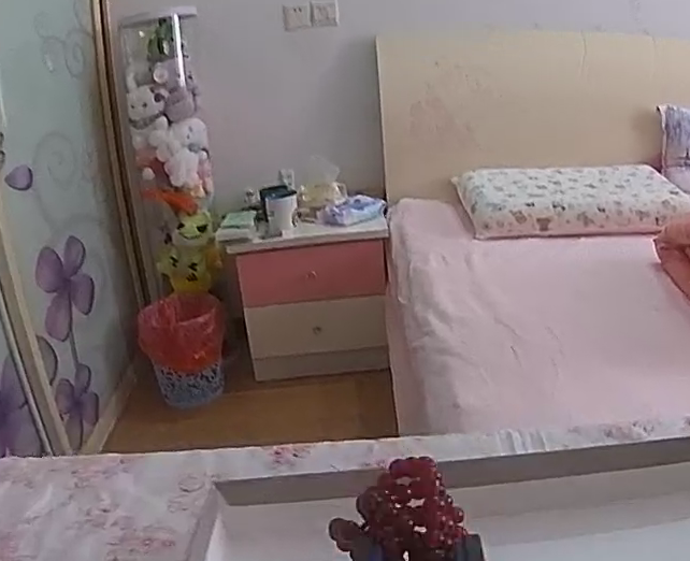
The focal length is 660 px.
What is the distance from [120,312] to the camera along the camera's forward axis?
2.096 meters

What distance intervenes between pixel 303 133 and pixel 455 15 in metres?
0.630

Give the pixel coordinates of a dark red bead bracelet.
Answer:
(416,523)

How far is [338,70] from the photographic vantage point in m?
2.094

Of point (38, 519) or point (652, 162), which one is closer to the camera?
point (38, 519)

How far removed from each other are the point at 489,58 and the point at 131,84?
1.110 metres

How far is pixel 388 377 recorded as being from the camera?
6.501 feet

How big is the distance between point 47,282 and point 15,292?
0.199 metres

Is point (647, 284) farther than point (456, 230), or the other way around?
point (456, 230)

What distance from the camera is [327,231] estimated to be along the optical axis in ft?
6.316

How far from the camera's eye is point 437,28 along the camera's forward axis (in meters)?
2.045

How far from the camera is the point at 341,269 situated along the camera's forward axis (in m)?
1.931

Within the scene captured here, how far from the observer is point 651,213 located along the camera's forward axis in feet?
5.567

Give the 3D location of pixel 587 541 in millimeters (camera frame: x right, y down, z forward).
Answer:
(111, 118, 272)

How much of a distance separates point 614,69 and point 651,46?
168 millimetres

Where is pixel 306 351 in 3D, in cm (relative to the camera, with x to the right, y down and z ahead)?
(-11.7, 21.6, 201.4)

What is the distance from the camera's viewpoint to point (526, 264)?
1.530 metres

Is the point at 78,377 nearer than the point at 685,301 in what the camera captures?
No
